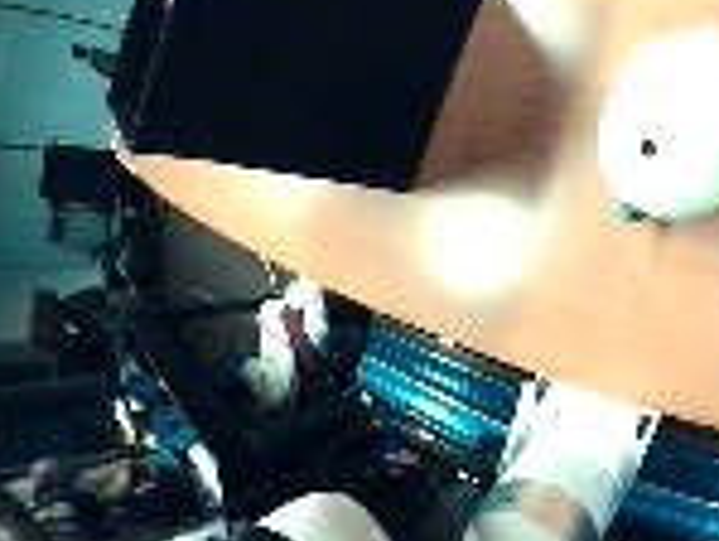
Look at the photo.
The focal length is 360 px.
depth order the point at (456, 234) vs the point at (576, 277) - farther:
The point at (456, 234).
real distance the point at (456, 234) to the point at (291, 417):
587 mm.
the point at (311, 446) vs the point at (152, 277) closest:
The point at (311, 446).
camera depth of the point at (137, 200):
3691 mm.
the point at (291, 417) depth (from camera):
763 mm.
depth at the point at (195, 427):
690 mm.
dist the point at (137, 200) to the point at (195, 427):
3804 mm.
